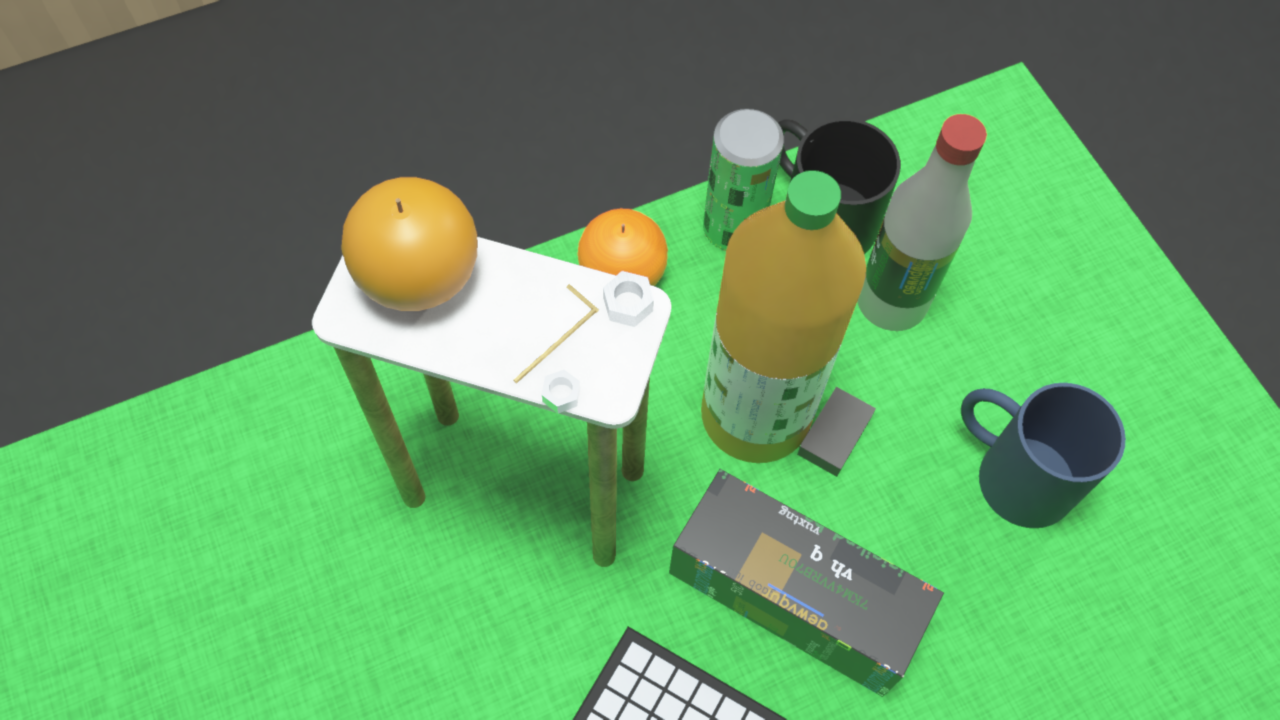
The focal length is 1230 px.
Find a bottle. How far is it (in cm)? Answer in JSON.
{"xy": [780, 321], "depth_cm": 75.1}
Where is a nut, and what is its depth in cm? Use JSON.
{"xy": [628, 286], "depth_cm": 69.7}
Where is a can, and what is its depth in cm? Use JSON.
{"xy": [740, 172], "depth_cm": 93.3}
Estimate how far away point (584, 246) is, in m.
0.981
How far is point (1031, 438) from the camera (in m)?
0.967
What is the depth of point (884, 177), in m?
1.014
